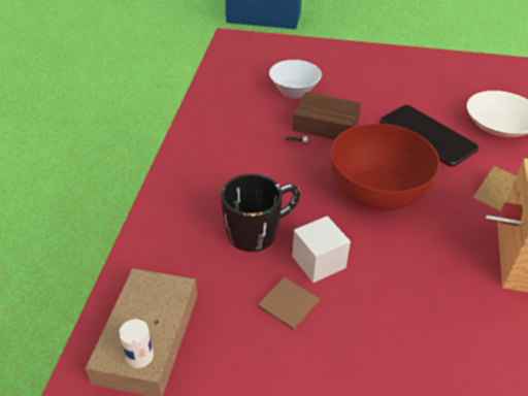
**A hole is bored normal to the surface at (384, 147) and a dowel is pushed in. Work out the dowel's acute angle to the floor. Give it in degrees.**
29 deg

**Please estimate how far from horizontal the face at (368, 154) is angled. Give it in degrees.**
51 deg

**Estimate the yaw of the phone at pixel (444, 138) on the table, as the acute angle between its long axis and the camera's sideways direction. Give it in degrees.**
50 deg

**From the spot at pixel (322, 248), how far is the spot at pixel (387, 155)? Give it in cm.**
23.5 centimeters

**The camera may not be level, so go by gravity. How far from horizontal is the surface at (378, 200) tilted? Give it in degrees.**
80 deg

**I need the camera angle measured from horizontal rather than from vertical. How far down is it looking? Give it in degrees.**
43 deg

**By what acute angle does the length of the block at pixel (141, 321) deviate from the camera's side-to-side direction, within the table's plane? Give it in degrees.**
79 deg

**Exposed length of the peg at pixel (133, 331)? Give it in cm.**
4.4 centimeters

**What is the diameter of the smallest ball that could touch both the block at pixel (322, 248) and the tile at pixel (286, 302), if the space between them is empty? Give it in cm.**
1.8 centimeters

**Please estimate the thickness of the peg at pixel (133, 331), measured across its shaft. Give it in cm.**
2.7 centimeters

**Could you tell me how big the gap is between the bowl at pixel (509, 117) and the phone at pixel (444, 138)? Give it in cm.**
2.8 centimeters

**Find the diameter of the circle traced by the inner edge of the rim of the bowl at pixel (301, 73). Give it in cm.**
8.4 centimeters

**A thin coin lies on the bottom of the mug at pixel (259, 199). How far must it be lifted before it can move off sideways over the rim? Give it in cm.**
6.9 centimeters

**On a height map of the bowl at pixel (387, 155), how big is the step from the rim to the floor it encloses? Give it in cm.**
5.9 centimeters

